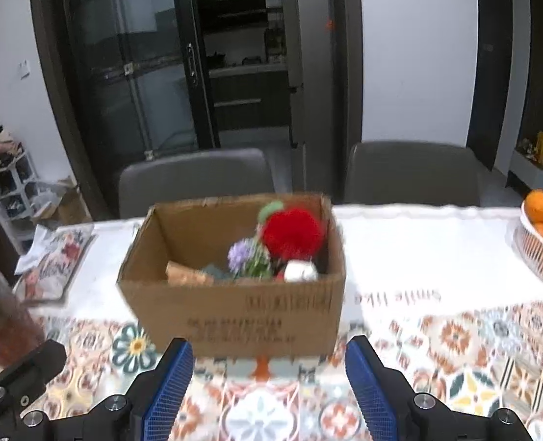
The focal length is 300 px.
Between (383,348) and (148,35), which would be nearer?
(383,348)

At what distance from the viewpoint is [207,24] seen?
286.3 cm

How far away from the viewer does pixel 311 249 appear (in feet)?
1.129

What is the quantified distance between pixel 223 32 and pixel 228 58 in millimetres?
349

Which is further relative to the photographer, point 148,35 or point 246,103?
point 246,103

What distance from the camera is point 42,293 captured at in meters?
0.441

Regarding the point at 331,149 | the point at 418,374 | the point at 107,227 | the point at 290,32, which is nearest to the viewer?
the point at 418,374

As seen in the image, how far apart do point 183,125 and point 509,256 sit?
1.487m

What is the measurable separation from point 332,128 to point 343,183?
314mm

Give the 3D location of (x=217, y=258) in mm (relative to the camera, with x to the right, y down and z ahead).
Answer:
(-80, 55, 439)

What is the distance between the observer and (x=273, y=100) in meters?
3.101

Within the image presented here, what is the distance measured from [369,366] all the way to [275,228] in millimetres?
272

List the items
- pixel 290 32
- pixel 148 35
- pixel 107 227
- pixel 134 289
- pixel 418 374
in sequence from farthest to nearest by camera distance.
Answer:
1. pixel 290 32
2. pixel 148 35
3. pixel 107 227
4. pixel 418 374
5. pixel 134 289

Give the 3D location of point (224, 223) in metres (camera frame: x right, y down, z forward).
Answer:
(-0.063, 0.004, 0.405)

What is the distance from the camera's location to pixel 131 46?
121.6 cm

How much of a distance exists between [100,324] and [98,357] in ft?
0.220

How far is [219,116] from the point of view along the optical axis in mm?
3218

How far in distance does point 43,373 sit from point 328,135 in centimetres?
166.2

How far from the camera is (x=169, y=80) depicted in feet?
4.382

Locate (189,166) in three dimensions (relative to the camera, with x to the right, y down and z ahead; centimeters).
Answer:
(-18.2, -12.5, 65.6)

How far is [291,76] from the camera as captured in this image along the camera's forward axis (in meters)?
1.448

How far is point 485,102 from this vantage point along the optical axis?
213.4 cm

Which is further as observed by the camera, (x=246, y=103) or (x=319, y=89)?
(x=246, y=103)
